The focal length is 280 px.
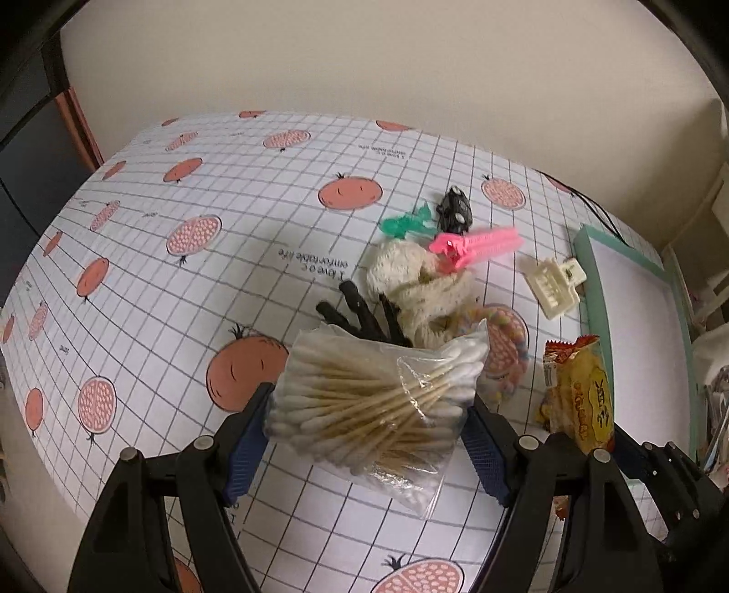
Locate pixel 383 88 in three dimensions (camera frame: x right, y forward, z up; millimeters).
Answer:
(35, 376, 398)

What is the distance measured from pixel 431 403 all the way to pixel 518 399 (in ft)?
0.476

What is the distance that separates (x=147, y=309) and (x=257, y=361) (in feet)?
0.462

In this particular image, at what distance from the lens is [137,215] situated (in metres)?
0.286

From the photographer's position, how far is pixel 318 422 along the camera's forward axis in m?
0.088

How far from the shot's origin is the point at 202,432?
0.566ft

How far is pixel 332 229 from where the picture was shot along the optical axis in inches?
10.40

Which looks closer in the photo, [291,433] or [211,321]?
[291,433]

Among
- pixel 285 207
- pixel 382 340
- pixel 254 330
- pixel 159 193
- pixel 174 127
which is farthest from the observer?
pixel 174 127

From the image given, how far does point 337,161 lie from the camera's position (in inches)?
12.70

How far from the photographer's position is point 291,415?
9.0cm

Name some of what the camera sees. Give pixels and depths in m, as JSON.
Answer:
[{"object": "swab bag", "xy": [378, 401], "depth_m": 0.090}, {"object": "desk", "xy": [227, 255], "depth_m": 0.248}]

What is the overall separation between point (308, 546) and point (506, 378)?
7.47 inches

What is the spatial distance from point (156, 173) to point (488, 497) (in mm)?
609

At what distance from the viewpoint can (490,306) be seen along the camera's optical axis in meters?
0.228

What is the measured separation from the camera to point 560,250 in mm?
268

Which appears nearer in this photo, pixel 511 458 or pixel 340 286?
pixel 511 458

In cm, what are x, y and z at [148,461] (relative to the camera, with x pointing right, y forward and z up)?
(-7.0, 6.1, -4.8)
